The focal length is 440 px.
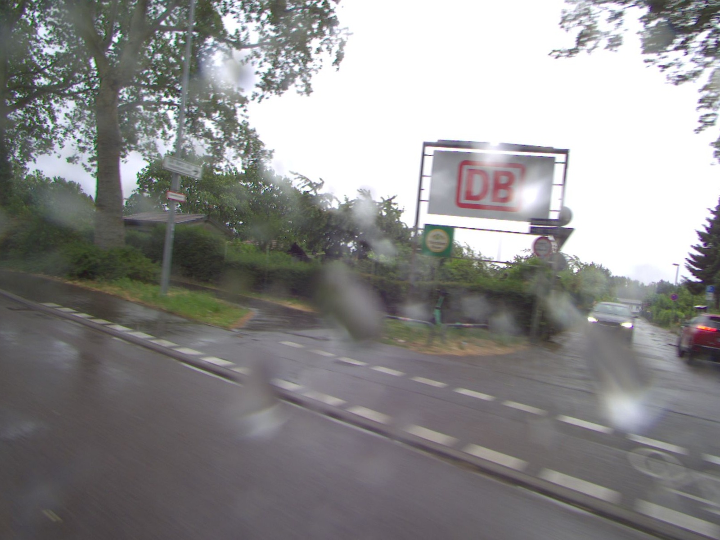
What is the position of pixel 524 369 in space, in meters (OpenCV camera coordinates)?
(2.80, 1.63, 7.32)

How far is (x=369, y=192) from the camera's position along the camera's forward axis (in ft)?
114

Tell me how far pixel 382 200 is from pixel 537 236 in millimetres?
21655

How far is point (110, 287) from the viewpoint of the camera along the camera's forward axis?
41.3 ft

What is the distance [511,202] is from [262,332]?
913cm

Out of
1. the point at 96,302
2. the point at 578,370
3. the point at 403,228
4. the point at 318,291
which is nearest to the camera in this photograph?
the point at 578,370

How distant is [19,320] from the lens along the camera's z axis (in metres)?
7.21

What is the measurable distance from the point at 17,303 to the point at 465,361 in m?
8.50

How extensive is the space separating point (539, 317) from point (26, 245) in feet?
55.5

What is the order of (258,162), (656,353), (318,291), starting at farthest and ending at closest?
(258,162), (318,291), (656,353)

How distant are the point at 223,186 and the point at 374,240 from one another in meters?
43.7

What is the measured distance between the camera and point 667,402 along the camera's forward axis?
6.09 metres

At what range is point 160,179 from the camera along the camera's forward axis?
71.7 ft

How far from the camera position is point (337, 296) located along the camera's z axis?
16.3 metres

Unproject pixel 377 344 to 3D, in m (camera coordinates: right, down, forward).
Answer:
(0.34, 1.36, 8.36)

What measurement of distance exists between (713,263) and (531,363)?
30631 millimetres

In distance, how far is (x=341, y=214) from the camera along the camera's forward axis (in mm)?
28755

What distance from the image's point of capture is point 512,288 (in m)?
12.6

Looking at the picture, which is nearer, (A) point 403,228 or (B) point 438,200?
(B) point 438,200

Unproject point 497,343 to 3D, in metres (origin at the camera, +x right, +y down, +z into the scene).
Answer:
(3.29, 1.67, 10.33)

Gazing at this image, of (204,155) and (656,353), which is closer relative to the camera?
(656,353)

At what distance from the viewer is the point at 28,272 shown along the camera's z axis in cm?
1548

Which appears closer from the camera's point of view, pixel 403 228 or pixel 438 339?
pixel 438 339
